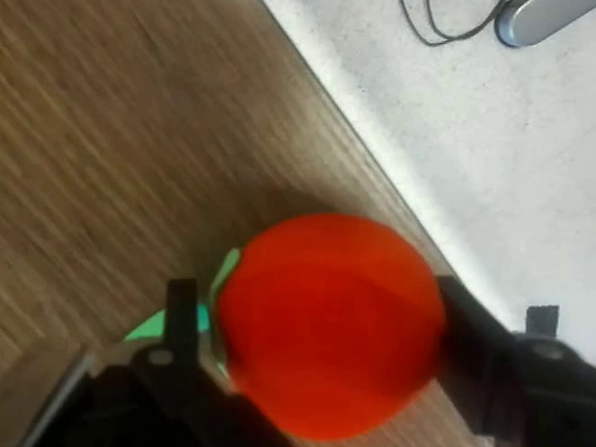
Need the farther of the red toy tomato near (330, 328) and point (128, 241) from the camera.
Point (128, 241) is more distant.

Which is the closer of the two, point (355, 415) or point (69, 282)?
Point (355, 415), I think.

How far is point (72, 16) from where the picture was taken?
Maybe 15 centimeters.

how far is it the red toy tomato near (330, 328) to point (72, 16)
About 9 centimeters apart.

what is distance of point (57, 102) to the camera
Somewhere near 15 centimeters.

Compute the depth of point (221, 89) in camera coordinates.
I'd say 16 centimeters.

Judging from the image, how far is point (128, 241) from point (89, 43)?
That's roughly 5 centimeters.

